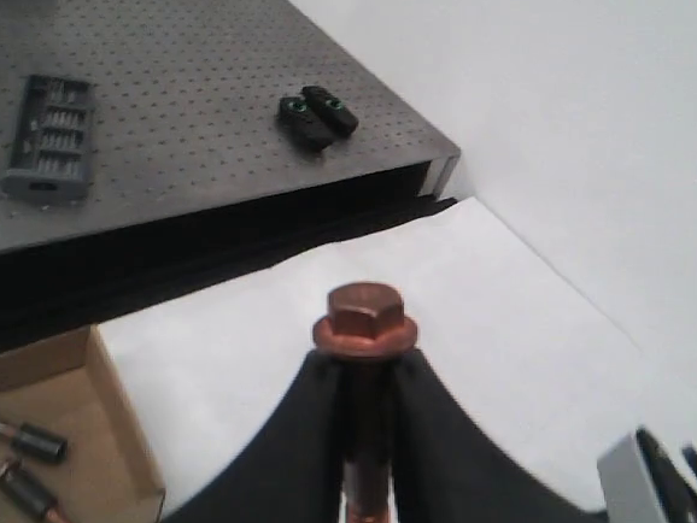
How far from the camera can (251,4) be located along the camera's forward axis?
1.05m

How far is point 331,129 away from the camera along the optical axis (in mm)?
798

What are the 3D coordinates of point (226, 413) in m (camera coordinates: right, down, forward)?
(-0.105, 0.131, 0.525)

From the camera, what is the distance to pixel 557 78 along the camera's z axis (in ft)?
2.48

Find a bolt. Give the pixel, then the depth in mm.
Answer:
(365, 324), 104 mm

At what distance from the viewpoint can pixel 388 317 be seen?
106mm

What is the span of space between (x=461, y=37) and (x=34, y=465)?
73.8 cm

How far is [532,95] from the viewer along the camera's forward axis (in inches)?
31.16

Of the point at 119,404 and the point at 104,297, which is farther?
the point at 104,297

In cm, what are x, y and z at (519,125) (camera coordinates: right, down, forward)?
(23.8, -18.9, 82.1)

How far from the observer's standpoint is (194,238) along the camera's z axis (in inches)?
25.18

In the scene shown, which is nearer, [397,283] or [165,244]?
[165,244]

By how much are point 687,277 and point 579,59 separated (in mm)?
293

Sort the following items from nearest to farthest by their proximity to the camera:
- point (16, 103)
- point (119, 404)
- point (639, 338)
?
point (119, 404) < point (16, 103) < point (639, 338)

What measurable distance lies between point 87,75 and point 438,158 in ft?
1.57

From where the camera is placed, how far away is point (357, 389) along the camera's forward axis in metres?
0.11

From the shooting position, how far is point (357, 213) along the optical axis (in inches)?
32.04

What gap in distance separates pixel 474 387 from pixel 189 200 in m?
0.36
